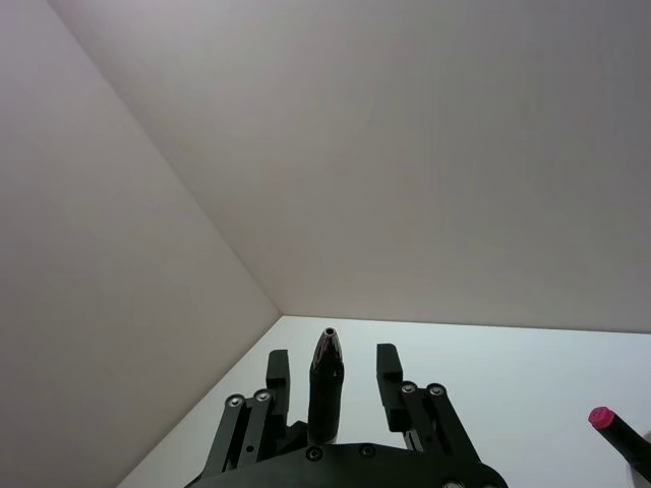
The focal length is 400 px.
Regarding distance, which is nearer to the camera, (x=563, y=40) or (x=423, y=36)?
(x=563, y=40)

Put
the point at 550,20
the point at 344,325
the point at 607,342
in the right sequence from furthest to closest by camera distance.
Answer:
the point at 344,325 → the point at 607,342 → the point at 550,20

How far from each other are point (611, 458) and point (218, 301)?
0.776m

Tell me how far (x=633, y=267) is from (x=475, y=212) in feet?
0.569

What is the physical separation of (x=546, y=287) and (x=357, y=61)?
0.367 meters

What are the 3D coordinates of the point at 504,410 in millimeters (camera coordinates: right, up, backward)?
(222, -204, -489)

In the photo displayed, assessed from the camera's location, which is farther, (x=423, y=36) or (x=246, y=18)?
(x=246, y=18)

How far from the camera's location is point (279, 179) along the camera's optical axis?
2.279 ft

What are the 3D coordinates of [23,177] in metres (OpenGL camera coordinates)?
(-0.553, 0.124, -0.732)

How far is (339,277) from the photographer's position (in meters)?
0.789

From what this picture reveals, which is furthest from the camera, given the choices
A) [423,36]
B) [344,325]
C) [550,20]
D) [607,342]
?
[344,325]

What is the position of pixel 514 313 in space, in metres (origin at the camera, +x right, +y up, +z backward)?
(0.275, -0.100, -0.575)

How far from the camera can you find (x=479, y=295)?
0.594 metres

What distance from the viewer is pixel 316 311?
0.949 meters

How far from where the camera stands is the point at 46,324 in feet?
2.433

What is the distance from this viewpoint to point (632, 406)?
412 millimetres

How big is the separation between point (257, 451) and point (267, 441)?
0.034 ft

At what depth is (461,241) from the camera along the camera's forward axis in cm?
54.8

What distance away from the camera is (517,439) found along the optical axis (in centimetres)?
45.2

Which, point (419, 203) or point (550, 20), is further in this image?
point (419, 203)

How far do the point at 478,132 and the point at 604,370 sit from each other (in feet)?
1.012

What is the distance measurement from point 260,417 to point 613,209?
420 millimetres

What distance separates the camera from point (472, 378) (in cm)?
55.2
